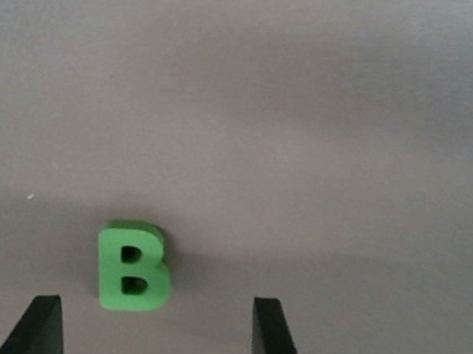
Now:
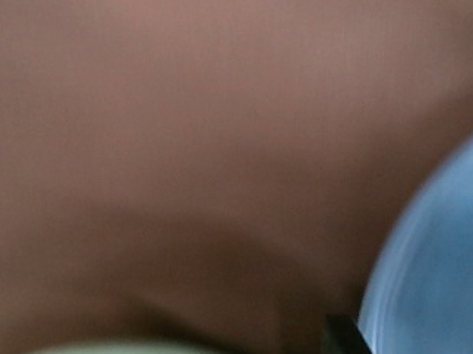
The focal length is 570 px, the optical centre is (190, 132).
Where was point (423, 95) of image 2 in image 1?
out of view
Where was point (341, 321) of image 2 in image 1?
on the gripper
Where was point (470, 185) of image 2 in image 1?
out of view
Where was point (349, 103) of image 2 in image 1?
out of view
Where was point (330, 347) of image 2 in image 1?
on the gripper
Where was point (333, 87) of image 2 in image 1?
out of view
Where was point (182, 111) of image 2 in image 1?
out of view
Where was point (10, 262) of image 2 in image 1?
out of view
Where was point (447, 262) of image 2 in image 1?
out of view
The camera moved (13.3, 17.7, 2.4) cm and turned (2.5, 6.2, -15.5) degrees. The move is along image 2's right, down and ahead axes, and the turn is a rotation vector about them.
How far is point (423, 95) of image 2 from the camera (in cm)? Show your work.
Same point in image 1: out of view, so can't triangulate
Depth by eye: about 20.0 cm
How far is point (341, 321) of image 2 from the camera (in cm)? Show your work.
Same point in image 1: it moves with the camera, so can't triangulate
Depth by eye: about 14.4 cm
